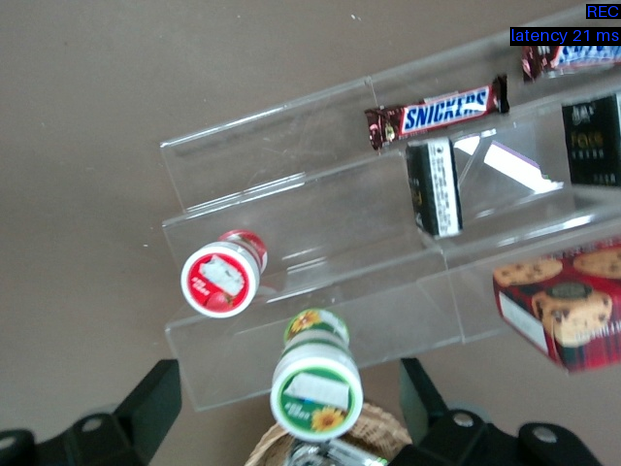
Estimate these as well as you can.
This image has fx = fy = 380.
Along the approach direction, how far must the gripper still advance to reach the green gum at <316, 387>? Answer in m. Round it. 0.06
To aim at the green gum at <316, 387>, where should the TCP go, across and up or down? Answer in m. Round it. right 0.01, down 0.04
